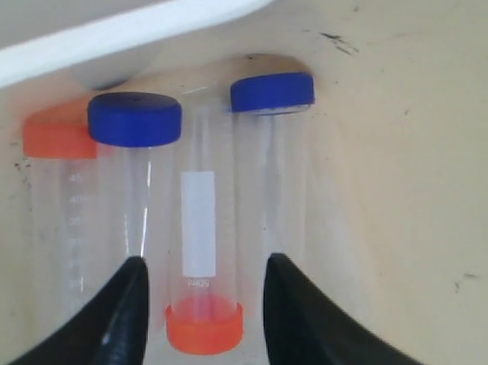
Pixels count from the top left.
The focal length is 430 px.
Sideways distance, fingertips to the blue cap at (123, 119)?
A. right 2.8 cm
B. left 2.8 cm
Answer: B. left 2.8 cm
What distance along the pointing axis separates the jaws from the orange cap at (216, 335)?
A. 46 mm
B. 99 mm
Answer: A. 46 mm
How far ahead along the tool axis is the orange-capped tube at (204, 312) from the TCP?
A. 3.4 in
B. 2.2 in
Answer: B. 2.2 in
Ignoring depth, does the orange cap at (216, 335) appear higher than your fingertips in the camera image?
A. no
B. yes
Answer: A. no
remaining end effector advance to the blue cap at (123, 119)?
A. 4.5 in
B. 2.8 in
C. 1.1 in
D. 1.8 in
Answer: D. 1.8 in
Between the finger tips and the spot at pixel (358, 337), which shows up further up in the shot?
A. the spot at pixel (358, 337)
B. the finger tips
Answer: B. the finger tips
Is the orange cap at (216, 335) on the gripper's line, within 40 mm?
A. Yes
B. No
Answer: B. No
